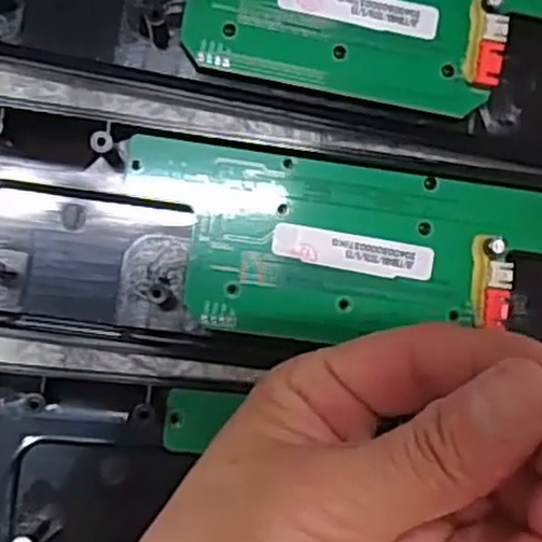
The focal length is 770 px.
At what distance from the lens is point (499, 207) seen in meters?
0.24

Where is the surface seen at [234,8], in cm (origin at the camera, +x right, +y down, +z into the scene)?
(-1.1, -8.0, 23.4)

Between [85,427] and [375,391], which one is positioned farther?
[85,427]

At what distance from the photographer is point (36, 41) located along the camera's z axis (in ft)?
0.77

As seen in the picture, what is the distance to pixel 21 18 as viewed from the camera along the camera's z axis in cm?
23.7

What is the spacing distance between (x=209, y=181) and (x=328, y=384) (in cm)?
8.2

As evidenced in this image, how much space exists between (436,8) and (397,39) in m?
0.02

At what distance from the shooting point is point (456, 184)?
23.8 centimetres

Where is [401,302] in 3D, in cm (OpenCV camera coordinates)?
(4.0, 1.0, 23.6)

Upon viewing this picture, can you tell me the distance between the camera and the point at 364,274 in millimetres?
235

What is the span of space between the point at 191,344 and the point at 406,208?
0.08 m

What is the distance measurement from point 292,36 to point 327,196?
0.05 meters

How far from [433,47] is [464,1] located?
0.02 m

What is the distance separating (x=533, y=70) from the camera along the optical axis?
0.25m

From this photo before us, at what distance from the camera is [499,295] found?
232 millimetres

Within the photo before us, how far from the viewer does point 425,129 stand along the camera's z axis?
24.4 centimetres

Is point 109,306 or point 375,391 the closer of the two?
point 375,391

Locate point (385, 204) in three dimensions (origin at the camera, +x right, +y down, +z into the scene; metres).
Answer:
(0.035, -0.020, 0.237)

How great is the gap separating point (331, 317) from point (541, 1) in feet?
0.39

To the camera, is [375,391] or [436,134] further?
[436,134]

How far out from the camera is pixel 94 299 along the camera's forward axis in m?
0.24
